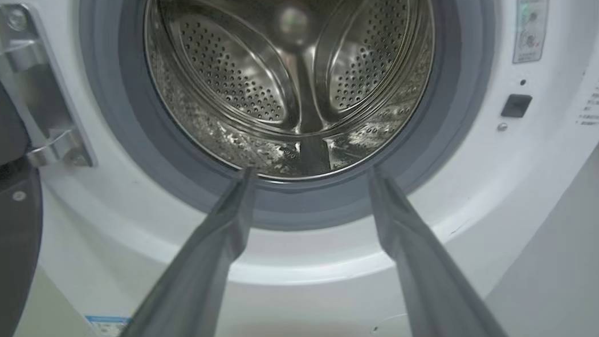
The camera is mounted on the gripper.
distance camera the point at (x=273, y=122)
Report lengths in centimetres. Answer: 69.3 centimetres
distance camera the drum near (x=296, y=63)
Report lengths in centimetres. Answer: 59.8 centimetres
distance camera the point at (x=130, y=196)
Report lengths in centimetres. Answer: 31.3 centimetres
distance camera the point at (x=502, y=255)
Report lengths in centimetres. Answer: 35.5 centimetres
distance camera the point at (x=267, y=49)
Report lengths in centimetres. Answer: 58.1 centimetres
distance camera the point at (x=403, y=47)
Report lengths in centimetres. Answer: 60.0 centimetres
